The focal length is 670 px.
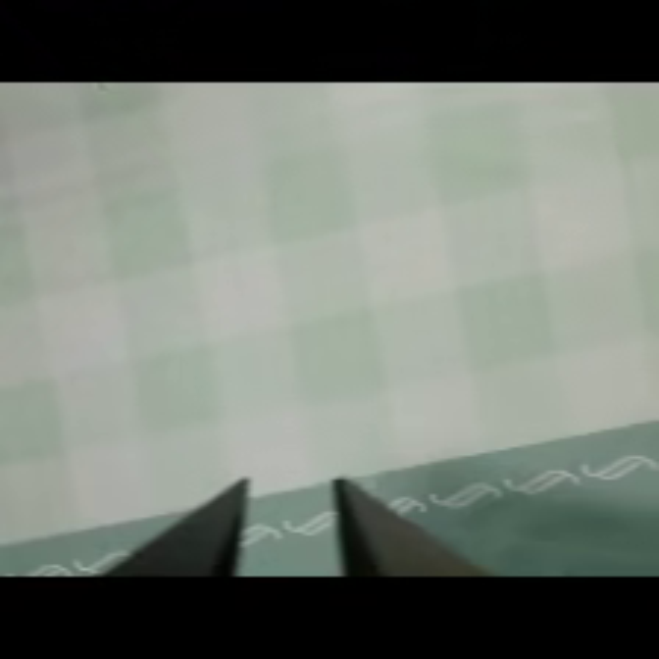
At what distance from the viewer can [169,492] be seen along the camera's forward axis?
1.118 ft

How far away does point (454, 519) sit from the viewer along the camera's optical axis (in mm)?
330

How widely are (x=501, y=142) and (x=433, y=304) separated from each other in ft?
0.268

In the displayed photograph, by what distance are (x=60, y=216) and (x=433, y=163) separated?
0.604 feet

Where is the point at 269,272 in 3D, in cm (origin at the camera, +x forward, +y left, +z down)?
(32.9, 0.8, -4.6)

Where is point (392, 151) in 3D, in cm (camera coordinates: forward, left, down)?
(31.9, -5.0, -10.2)

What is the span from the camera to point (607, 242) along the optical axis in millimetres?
317

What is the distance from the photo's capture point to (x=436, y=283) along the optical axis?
1.065 feet

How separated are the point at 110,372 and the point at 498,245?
0.200 m

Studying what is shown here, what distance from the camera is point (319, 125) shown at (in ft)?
1.052

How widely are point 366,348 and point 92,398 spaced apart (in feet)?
0.458

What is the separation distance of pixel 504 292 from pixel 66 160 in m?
0.223

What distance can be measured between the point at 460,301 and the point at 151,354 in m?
0.154

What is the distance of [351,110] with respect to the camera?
1.044 ft

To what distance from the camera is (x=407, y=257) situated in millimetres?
325

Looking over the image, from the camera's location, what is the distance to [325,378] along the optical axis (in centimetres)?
33.2

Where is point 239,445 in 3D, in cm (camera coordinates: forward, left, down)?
(33.7, 2.3, 4.0)

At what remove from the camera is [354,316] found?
1.079 feet
